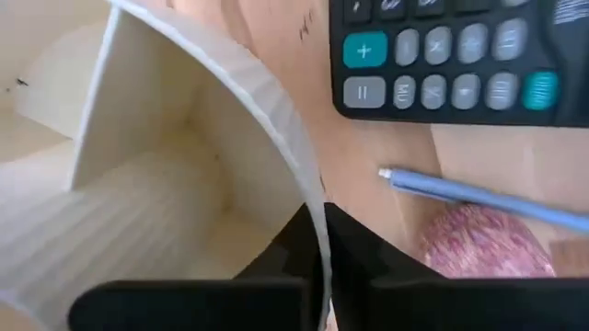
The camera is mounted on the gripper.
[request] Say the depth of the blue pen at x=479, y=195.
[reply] 17.4 centimeters
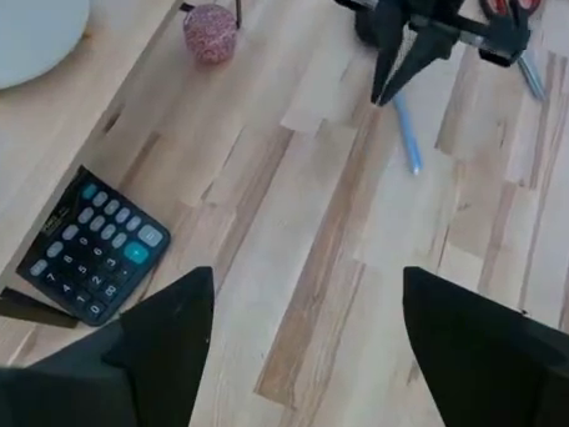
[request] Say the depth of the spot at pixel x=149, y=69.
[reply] 49.3 centimeters
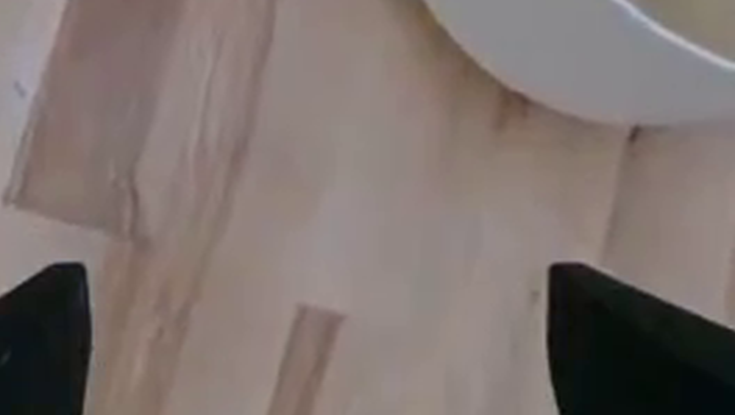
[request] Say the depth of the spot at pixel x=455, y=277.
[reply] 27.8 centimeters
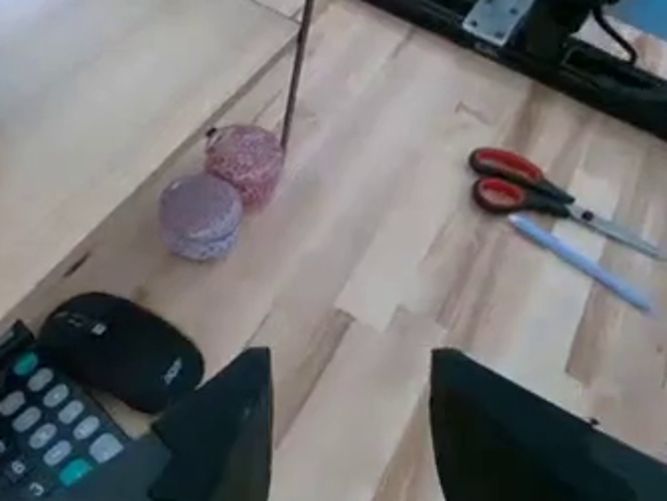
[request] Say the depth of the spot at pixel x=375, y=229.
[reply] 56.4 centimeters
